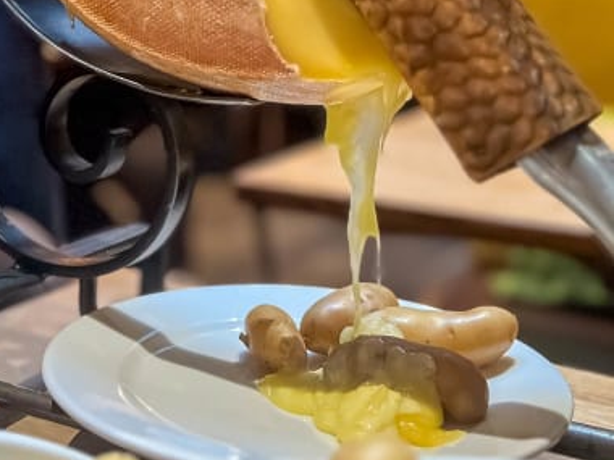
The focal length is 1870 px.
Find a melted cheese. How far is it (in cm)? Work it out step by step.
Position in the image: (361, 409)
Endpoints: (259, 388), (461, 431)
Span in pixels = sqrt((461 - 259)**2 + (431 - 388)**2) = 207 px
Actual span ~ 9.3 cm
Distance from the camera = focal length * actual span / span in pixels = 1870 * 9.3 / 207 = 84.0 cm
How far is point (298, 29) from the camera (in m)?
0.817
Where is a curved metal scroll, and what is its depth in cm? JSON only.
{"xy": [60, 155], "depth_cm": 97.4}
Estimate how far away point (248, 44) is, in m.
0.817
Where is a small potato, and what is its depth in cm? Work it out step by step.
Position in the image: (458, 330)
Endpoints: (378, 315), (514, 338)
Span in pixels = sqrt((514 - 378)**2 + (338 - 315)**2) = 138 px
Actual span ~ 6.6 cm
Distance from the camera = focal length * actual span / span in pixels = 1870 * 6.6 / 138 = 89.4 cm
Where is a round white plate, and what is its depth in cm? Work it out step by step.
Position in the image: (217, 401)
Endpoints: (42, 367), (571, 415)
Span in pixels = sqrt((571 - 42)**2 + (415 - 367)**2) = 531 px
Actual span ~ 24.5 cm
Distance from the camera = focal length * actual span / span in pixels = 1870 * 24.5 / 531 = 86.3 cm
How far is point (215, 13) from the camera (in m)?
0.821
